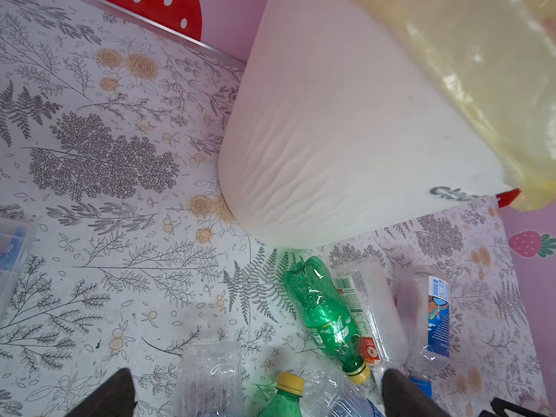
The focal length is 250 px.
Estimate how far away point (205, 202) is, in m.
0.346
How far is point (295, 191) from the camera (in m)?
0.230
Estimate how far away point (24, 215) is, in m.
0.264
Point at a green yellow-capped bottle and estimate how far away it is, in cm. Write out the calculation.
Location: (329, 321)
Endpoints: (298, 264), (360, 383)
Apparent size = sqrt((360 - 298)^2 + (383 - 264)^2) = 134 px
Actual size: about 16.6 cm
Depth = focal length * actual size / apparent size = 250 * 16.6 / 134 = 31.0 cm
